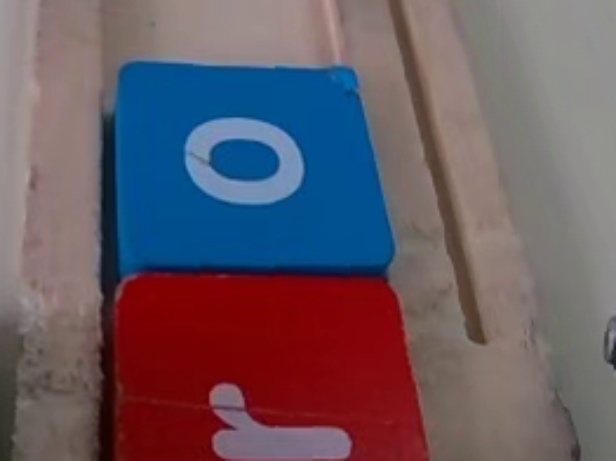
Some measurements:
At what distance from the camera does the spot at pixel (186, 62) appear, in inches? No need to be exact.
approx. 5 inches
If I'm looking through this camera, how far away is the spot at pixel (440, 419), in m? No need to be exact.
approx. 0.10 metres
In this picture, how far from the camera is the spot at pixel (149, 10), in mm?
approx. 126 millimetres
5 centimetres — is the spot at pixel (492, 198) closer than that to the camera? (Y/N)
N
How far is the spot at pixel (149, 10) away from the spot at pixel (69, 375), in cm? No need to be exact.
approx. 6 centimetres
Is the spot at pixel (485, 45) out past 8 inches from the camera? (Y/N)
N
